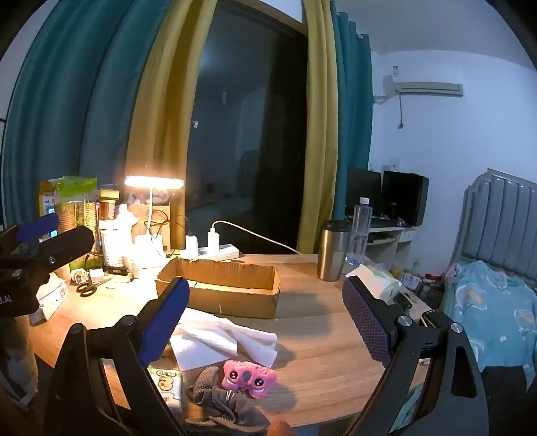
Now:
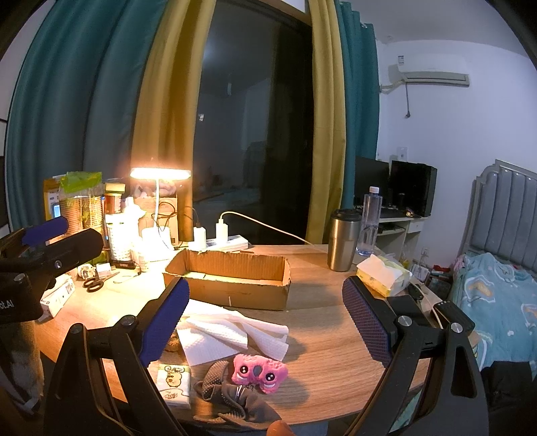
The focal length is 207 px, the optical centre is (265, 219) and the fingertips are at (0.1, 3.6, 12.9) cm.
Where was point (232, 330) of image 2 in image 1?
[222, 337]
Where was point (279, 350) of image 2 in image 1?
[268, 357]
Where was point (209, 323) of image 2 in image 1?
[200, 330]
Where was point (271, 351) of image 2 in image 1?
[260, 358]
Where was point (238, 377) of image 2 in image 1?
[227, 382]
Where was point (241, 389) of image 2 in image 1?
[231, 394]
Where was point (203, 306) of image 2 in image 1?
[194, 313]
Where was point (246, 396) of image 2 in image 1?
[236, 400]
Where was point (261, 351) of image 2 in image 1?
[250, 357]
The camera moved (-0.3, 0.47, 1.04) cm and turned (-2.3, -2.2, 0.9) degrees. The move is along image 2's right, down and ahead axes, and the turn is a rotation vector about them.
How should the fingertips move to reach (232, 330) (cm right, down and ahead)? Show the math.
Same point in image 1: (222, 337)
Lens distortion: too large to triangulate
Depth: about 28.4 cm
Right of the camera: about -5.1 cm
Down from the camera: about 17.1 cm
Offset = (right, down, depth) - fingertips = (-5.1, 17.1, 28.4) - (0.1, 3.6, 12.9) = (-5.2, 13.5, 15.5) cm
Is that point where the fingertips would close? no
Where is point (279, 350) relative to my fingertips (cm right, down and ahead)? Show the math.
Same point in image 1: (268, 357)
Lens distortion: too large to triangulate
Depth: about 27.3 cm
Right of the camera: about 2.2 cm
Down from the camera: about 20.4 cm
Offset = (right, down, depth) - fingertips = (2.2, 20.4, 27.3) - (0.1, 3.6, 12.9) = (2.1, 16.8, 14.4) cm
Is that point where the fingertips would close? no
